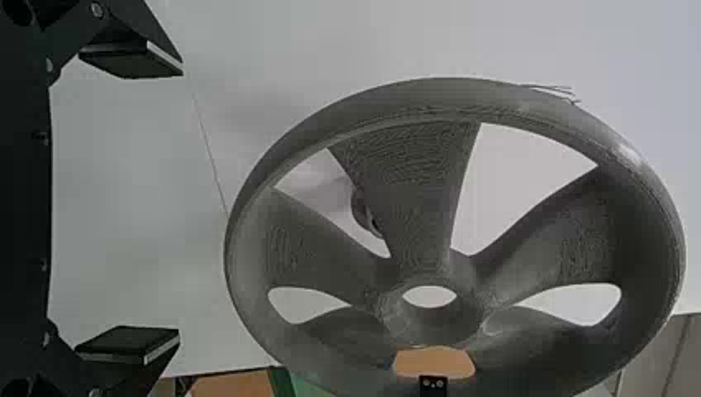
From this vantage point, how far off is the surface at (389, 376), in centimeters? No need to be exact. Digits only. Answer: 33
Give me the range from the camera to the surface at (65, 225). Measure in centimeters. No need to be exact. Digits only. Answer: 46
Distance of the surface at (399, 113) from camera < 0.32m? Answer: Yes
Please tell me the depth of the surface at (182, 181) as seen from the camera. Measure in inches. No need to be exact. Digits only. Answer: 17
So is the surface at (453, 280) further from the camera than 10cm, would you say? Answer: Yes
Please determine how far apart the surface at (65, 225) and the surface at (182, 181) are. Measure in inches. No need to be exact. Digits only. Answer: 7
